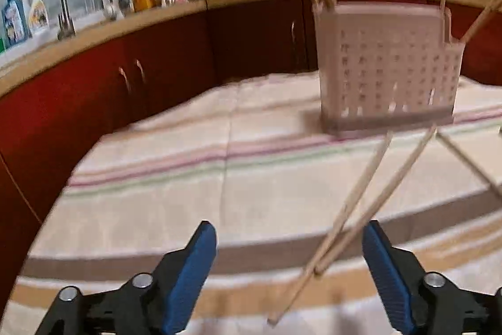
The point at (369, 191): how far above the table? around 0.0 cm
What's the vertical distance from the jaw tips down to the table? around 6.3 cm
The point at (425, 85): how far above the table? around 5.7 cm
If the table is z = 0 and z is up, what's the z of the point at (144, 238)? around 0.0 cm
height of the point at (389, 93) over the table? around 5.0 cm
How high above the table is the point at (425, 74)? around 7.1 cm
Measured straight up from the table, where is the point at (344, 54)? around 9.7 cm
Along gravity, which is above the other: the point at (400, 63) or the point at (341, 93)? the point at (400, 63)
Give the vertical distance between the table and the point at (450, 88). around 4.9 cm
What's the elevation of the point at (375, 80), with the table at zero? around 6.7 cm
